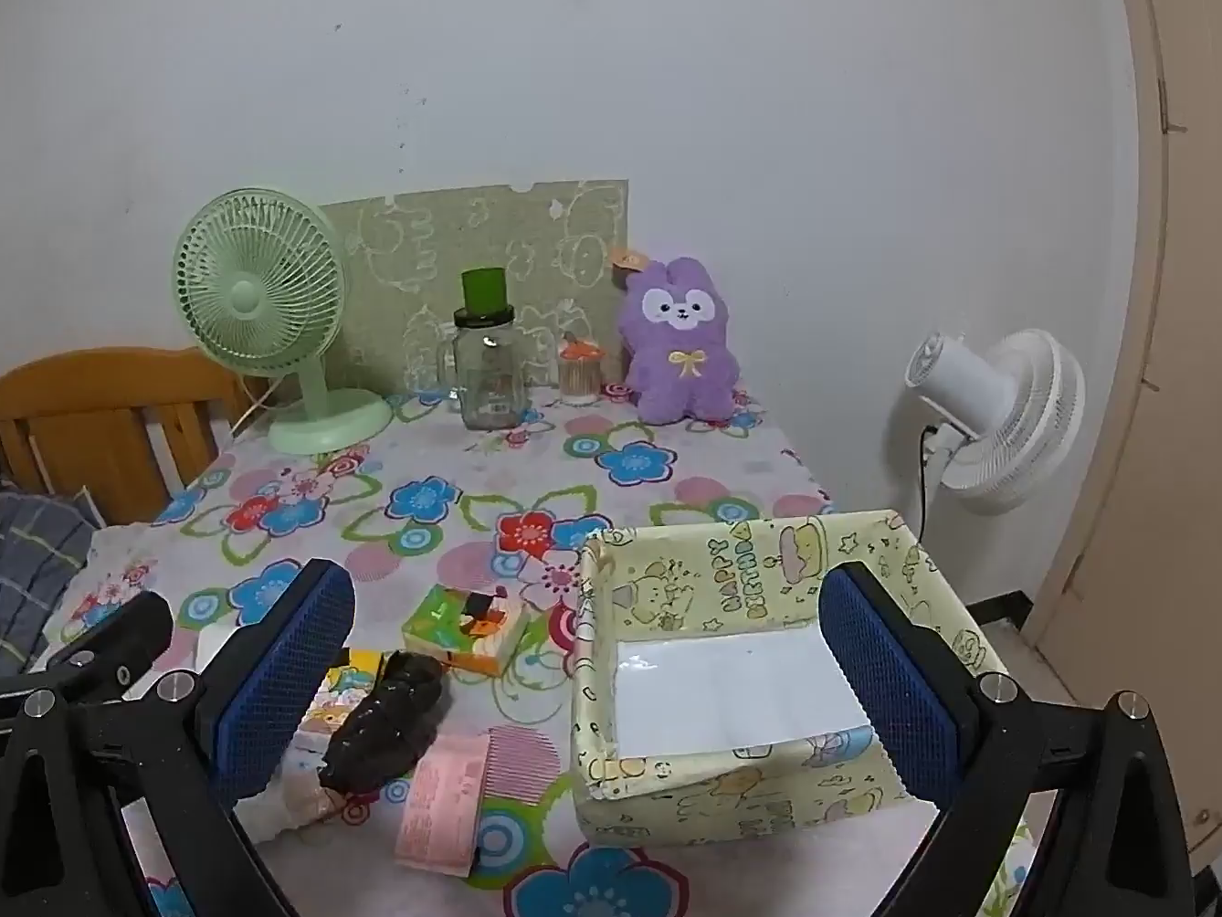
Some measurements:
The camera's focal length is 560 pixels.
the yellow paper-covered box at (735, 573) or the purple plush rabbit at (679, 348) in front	yellow paper-covered box
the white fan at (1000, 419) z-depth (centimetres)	63.7
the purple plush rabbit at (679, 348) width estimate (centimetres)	12.5
